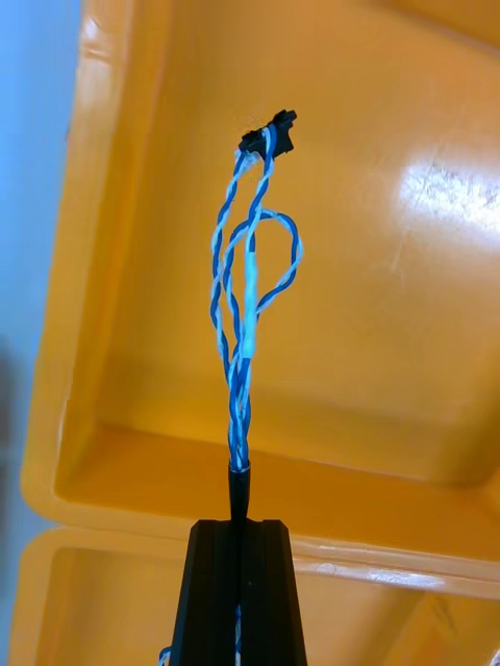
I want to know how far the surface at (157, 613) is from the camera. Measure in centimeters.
Around 33.2cm.

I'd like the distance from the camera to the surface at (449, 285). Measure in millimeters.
Its depth is about 253mm.

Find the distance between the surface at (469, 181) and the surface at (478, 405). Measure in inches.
Looks like 6.1in.

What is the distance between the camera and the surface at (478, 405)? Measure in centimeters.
Looks like 28.9cm.

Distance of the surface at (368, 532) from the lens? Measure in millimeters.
Maybe 246mm.

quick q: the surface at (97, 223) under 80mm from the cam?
No

